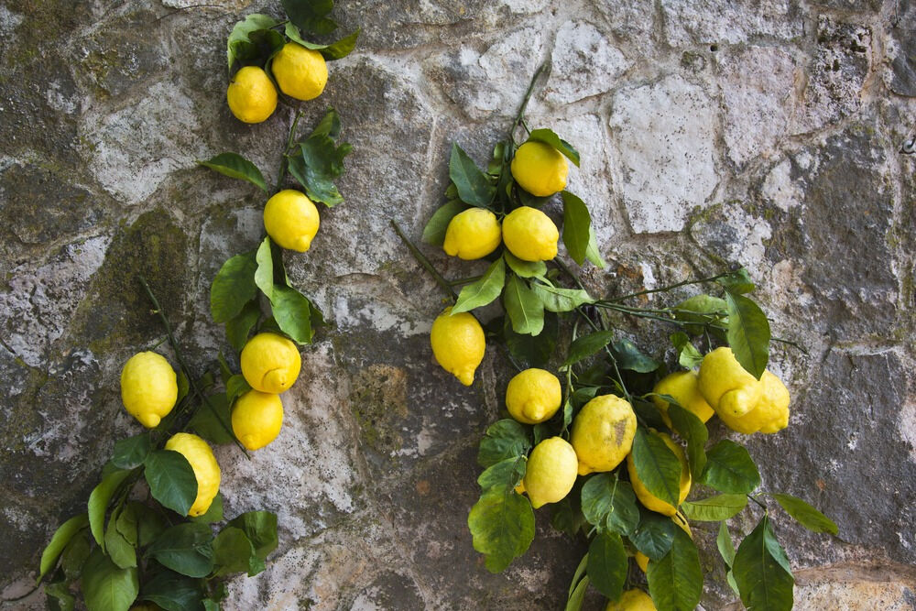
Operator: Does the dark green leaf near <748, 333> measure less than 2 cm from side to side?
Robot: No
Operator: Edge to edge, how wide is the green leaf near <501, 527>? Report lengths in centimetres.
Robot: I'd estimate 7.3 cm.
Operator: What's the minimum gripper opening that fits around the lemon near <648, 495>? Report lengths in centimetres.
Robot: Best guess: 7.3 cm.
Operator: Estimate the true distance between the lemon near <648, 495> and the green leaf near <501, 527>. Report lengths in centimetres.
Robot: Estimated: 17.1 cm.
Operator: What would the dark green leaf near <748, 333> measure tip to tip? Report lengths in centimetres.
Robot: 9.4 cm.
